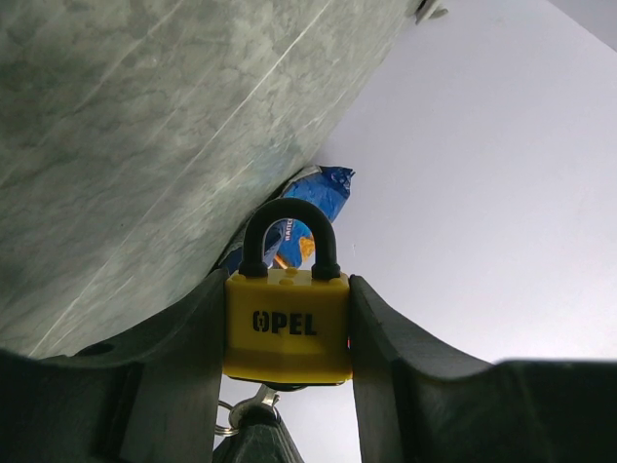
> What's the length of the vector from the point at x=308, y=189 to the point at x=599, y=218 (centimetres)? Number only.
47.4
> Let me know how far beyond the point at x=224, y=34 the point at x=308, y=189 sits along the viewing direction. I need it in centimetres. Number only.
38.0
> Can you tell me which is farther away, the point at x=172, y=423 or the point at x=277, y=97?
point at x=277, y=97
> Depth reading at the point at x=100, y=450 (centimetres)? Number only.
5.7
